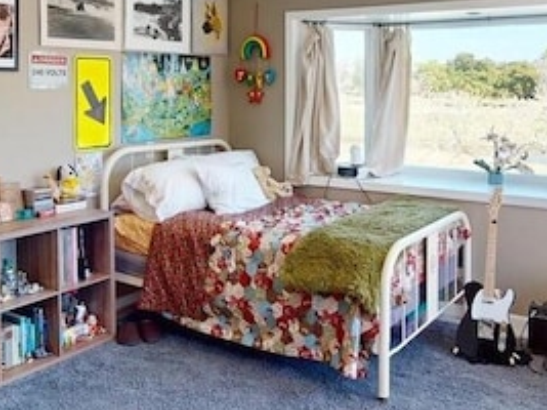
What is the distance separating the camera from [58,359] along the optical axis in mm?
3629

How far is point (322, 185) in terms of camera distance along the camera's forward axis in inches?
182

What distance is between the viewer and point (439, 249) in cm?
361

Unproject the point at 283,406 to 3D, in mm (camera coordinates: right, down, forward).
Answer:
(54, 887, 3181)

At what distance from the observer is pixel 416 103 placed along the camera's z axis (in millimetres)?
4609

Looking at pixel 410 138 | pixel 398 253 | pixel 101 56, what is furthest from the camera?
pixel 410 138

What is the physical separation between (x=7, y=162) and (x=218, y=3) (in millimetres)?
1933

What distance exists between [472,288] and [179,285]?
1667 millimetres

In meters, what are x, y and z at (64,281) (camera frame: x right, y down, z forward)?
(-1.08, 0.37, 3.60)

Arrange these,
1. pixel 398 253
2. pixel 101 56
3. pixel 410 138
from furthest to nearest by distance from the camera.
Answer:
pixel 410 138, pixel 101 56, pixel 398 253

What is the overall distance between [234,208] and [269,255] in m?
0.69

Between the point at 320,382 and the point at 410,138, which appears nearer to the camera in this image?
the point at 320,382

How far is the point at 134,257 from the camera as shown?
397cm

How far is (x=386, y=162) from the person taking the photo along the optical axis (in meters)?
4.60

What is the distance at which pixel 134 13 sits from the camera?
4.04 metres

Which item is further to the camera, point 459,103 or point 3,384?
point 459,103

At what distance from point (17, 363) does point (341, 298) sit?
1653mm

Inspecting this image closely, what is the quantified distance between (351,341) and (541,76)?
87.0 inches

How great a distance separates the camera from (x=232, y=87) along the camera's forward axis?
4.84m

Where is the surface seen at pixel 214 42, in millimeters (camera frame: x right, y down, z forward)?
(-429, -1186, 4665)

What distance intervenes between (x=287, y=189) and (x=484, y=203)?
130 cm

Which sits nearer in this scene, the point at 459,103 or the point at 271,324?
the point at 271,324

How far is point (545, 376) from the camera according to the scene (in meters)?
3.41
